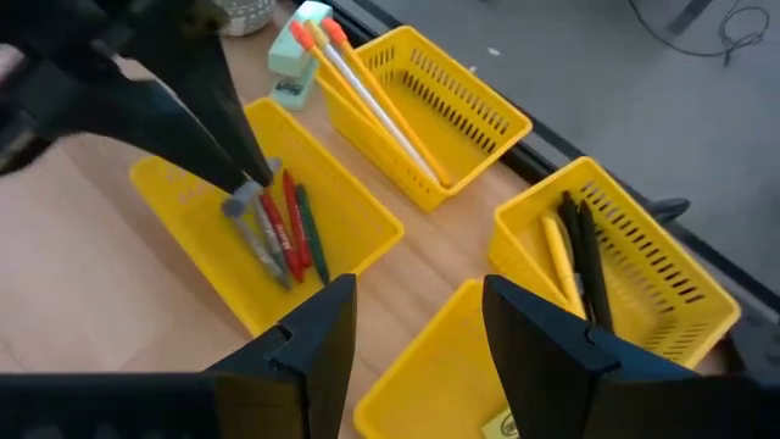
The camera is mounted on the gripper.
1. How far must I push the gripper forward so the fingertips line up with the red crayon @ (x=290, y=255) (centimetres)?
17.0 centimetres
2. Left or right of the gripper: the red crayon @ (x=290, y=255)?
left
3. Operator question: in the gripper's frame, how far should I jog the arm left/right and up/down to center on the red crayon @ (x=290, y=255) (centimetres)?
left by 8.3 centimetres; down by 7.0 centimetres
